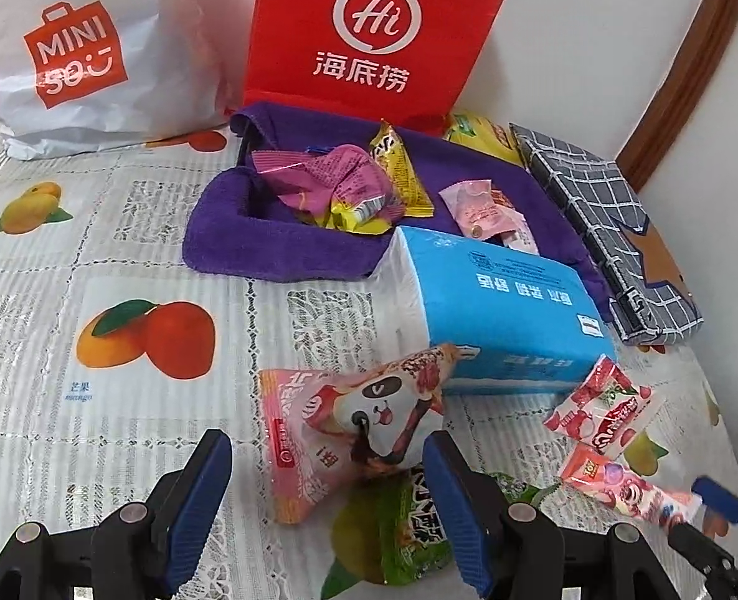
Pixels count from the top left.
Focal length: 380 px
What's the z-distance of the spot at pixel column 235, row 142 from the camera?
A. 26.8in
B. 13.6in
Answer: B
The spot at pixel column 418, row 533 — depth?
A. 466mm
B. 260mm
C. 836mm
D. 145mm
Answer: D
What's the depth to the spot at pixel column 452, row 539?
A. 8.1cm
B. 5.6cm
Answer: A
